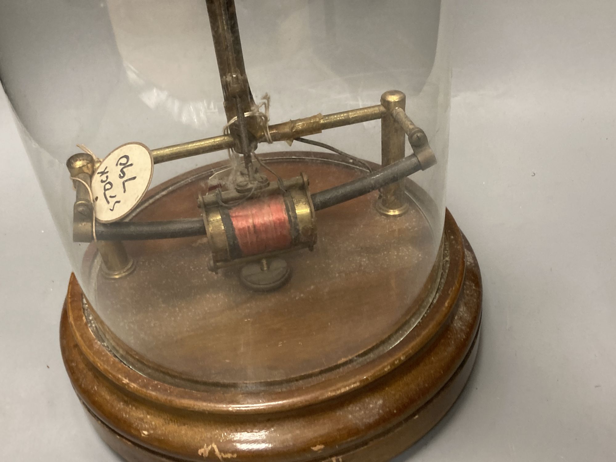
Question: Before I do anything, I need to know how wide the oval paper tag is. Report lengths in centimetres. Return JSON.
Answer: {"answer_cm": 2.3}

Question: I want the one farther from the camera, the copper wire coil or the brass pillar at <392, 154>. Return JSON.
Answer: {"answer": "brass pillar"}

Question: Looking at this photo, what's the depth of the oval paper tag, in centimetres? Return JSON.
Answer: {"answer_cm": 39.8}

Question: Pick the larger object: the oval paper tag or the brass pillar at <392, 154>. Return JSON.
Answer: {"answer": "brass pillar"}

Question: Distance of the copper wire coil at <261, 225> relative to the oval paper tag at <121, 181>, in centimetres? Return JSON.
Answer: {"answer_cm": 6.2}

